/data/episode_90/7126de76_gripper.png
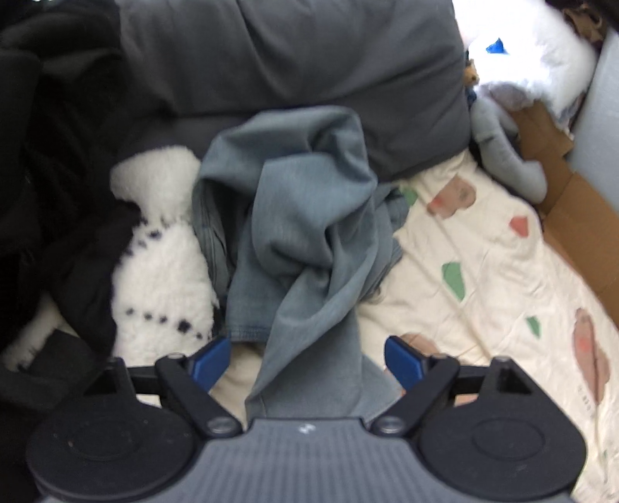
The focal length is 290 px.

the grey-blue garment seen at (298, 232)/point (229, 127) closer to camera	the grey-blue garment seen at (298, 232)
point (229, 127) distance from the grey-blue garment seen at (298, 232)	199 millimetres
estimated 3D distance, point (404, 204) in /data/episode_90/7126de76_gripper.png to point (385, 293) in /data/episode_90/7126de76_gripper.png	196 millimetres
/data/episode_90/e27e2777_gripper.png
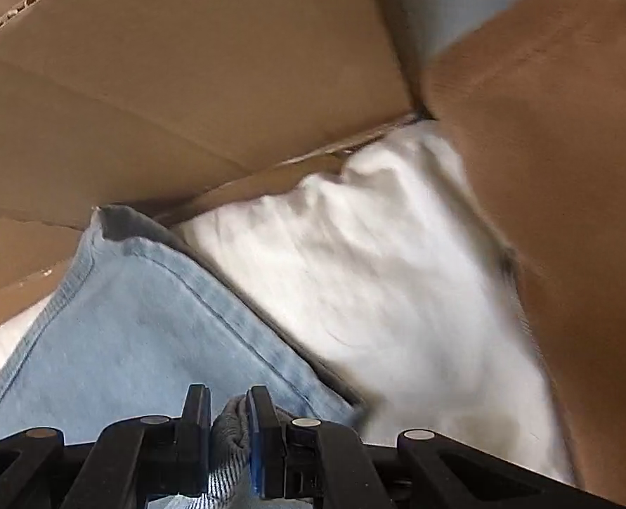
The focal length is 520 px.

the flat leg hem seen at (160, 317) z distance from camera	287 millimetres
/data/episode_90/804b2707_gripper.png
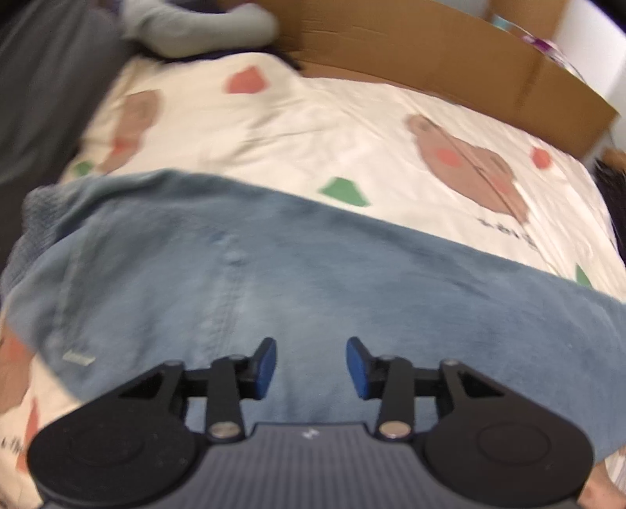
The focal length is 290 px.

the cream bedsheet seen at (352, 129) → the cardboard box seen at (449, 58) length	304 millimetres
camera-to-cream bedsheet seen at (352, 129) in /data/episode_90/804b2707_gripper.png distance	385 millimetres
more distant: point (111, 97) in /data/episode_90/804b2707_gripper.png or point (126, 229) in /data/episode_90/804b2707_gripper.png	point (111, 97) in /data/episode_90/804b2707_gripper.png
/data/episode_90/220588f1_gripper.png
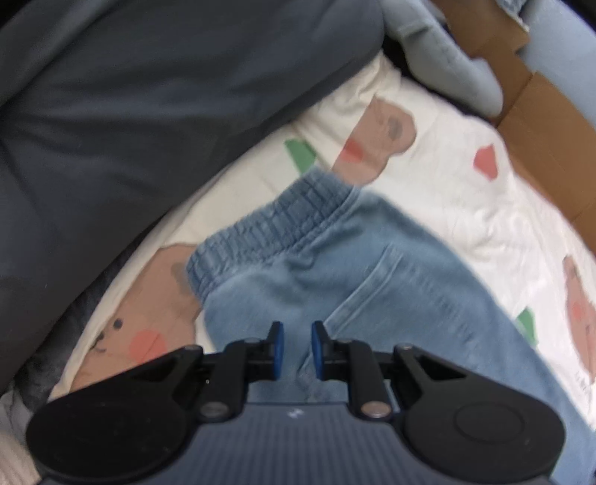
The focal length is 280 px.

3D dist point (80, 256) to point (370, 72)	397 millimetres
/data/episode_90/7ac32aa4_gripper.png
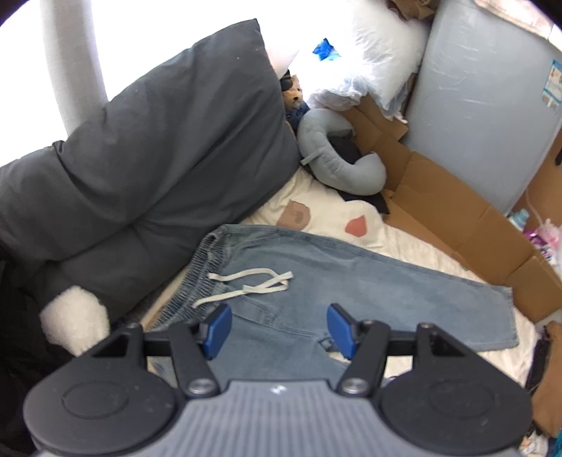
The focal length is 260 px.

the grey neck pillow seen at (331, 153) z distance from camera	617 millimetres
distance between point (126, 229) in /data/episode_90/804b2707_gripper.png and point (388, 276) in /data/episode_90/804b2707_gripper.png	246 millimetres
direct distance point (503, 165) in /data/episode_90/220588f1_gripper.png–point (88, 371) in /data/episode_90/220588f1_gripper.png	605 millimetres
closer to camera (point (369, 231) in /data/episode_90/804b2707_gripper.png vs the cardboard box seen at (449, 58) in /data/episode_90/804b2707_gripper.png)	point (369, 231) in /data/episode_90/804b2707_gripper.png
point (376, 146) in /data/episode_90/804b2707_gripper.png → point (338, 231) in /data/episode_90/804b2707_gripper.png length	183 millimetres
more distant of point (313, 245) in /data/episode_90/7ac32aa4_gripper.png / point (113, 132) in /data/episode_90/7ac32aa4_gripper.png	point (313, 245) in /data/episode_90/7ac32aa4_gripper.png
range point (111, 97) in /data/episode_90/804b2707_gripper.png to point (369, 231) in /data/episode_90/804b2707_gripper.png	427 millimetres
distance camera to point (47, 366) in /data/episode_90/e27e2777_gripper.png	315 millimetres
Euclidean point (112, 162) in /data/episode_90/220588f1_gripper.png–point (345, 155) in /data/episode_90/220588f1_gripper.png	249 millimetres
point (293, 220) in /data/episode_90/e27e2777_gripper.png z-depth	252 millimetres
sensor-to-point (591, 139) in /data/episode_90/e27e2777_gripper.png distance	137 millimetres
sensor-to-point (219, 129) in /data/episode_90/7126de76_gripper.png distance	351 millimetres
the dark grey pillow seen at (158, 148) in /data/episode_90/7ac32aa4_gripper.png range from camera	407 millimetres
